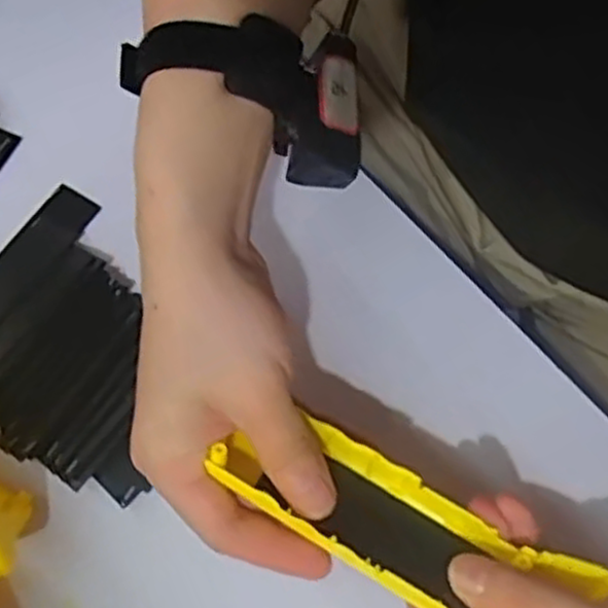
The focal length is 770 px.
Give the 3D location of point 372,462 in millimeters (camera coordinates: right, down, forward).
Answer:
(27, 63, 319)

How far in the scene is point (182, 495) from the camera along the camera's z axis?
300 millimetres

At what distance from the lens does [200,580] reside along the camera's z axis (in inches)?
13.77

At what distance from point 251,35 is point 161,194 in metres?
0.081

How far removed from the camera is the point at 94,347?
0.379 metres

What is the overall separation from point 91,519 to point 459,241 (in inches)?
11.31

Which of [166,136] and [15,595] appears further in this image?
[15,595]

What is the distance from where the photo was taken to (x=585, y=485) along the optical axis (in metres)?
0.366

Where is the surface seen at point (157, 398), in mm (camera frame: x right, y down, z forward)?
(-55, 35, 291)

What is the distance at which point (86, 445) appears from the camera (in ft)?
1.192

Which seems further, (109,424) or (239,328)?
(109,424)

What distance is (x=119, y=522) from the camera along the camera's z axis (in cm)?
35.3

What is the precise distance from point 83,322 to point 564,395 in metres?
0.236

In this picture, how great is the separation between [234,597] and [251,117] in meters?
0.209

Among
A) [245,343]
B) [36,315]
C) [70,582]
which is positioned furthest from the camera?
[36,315]

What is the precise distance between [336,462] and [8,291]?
0.196m

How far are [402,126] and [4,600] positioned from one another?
1.086 ft

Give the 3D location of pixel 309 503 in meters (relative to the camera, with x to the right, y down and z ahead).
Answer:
(0.001, 0.074, 0.298)

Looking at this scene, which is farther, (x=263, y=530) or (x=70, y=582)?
(x=70, y=582)

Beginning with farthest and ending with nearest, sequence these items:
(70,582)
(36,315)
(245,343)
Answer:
(36,315) → (70,582) → (245,343)

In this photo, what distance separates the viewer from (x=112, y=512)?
35.4cm

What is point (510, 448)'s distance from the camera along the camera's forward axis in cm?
37.1

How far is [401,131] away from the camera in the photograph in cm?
47.3
